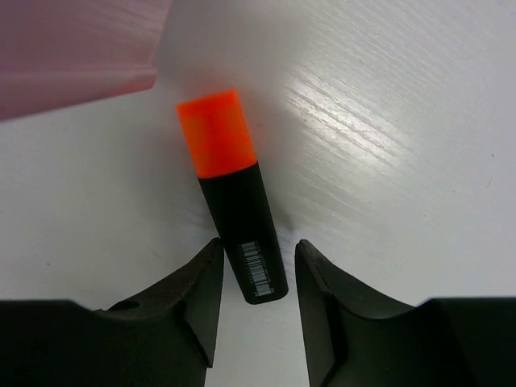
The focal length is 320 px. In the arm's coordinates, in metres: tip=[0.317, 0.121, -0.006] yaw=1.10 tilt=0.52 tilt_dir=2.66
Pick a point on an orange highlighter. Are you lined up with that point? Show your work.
Orange highlighter: at (212, 120)
Spot straight below the gripper: (257, 243)
Offset right in the image ≈ -0.018 m
Offset up in the image ≈ 0.057 m
Image right, in the arm's axes = (cos(yaw), sin(yaw)) = (cos(1.10), sin(1.10)) = (0.454, 0.891)
Image up, in the arm's axes = (-sin(yaw), cos(yaw)) = (-0.891, 0.454)
Move = offset right · image right + offset up · image up = -0.018 · (0.454, 0.891) + 0.057 · (-0.891, 0.454) = (-0.059, 0.010) m
Goal = tip + move = (0.317, 0.121) + (-0.059, 0.010) = (0.258, 0.131) m
Length of the move = √((-0.059)² + 0.010²) = 0.060 m
Lined up (within 0.02 m)? 0.060 ≥ 0.02, so no
